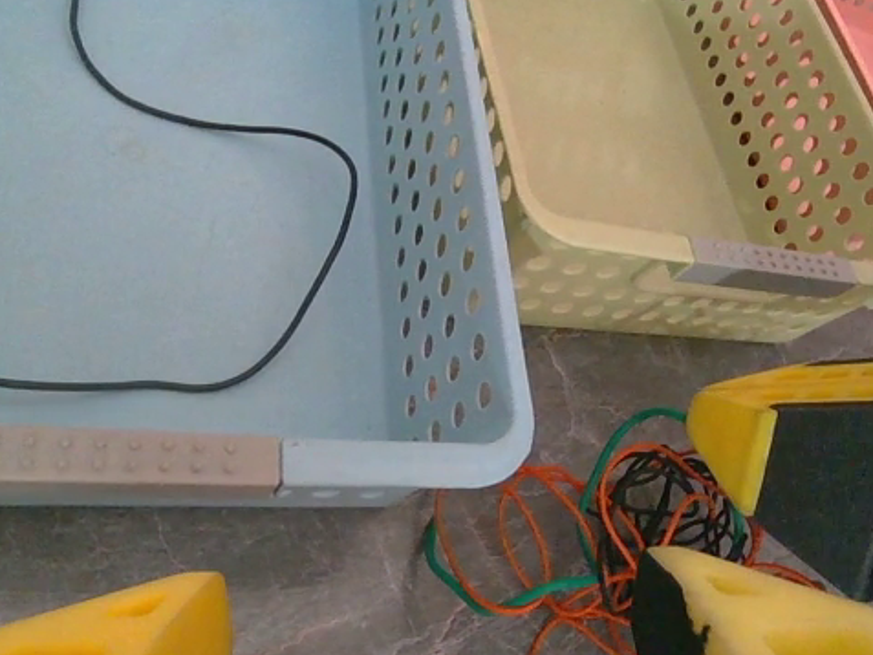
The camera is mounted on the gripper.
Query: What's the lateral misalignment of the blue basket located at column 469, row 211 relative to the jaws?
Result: About 1.1 cm right, I think.
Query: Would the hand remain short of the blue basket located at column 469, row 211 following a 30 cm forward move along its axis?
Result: No.
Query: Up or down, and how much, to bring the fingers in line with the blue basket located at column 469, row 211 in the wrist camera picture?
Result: Offset is 0.6 cm up.
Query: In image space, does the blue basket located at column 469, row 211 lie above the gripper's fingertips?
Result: Yes.
